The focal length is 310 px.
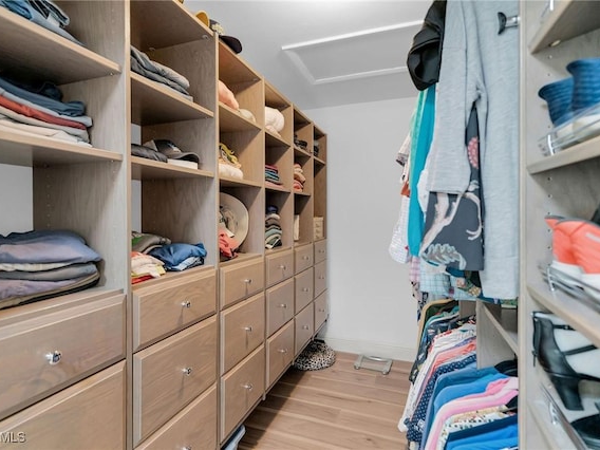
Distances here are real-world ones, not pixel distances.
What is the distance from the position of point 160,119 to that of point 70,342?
996 millimetres

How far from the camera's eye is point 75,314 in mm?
731

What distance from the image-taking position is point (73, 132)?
33.6 inches

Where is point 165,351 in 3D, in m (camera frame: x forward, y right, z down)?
(1.01, -0.44, 0.41)

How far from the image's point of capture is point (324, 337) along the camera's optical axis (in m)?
3.11

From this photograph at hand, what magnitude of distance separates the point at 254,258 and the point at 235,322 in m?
0.37

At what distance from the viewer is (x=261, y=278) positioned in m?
1.71

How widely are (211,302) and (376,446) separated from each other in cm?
128

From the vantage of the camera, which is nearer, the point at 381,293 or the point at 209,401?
the point at 209,401

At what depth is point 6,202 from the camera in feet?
3.14

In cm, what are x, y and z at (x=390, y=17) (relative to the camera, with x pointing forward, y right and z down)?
(163, 47, -108)

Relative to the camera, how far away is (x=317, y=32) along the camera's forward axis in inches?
69.1

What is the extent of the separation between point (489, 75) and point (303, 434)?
6.38 feet

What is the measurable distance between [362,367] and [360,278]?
2.55ft

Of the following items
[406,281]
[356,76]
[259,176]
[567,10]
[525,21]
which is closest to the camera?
[567,10]

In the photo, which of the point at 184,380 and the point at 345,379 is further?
the point at 345,379

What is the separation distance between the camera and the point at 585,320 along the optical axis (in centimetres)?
48

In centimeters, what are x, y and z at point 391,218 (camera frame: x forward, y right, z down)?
(290, 84, -6)

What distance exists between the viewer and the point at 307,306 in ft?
8.30

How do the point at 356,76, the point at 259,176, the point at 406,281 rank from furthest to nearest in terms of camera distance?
1. the point at 406,281
2. the point at 356,76
3. the point at 259,176

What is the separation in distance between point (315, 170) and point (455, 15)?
7.51ft

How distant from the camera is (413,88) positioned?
2.62 m

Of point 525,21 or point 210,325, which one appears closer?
point 525,21
